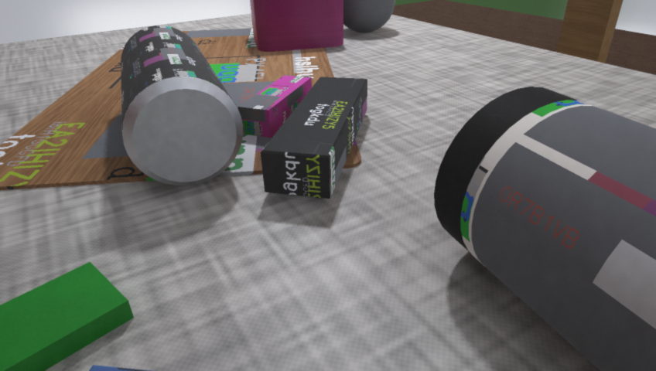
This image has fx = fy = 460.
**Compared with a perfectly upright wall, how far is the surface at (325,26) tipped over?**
0 deg

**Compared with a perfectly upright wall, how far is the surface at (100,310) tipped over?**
89 deg

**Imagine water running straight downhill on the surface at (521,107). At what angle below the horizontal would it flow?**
19 deg

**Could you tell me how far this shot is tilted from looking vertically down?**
60 deg

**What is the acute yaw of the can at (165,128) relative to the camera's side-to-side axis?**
68 deg

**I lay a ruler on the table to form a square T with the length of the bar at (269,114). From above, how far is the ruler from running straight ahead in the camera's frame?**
70 deg

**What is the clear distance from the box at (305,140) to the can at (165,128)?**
0.015 metres

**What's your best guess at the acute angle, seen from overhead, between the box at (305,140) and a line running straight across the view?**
77 deg

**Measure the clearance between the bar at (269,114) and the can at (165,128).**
0.009 metres

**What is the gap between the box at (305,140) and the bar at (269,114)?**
0.011 metres

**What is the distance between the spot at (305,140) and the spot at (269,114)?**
0.059 metres

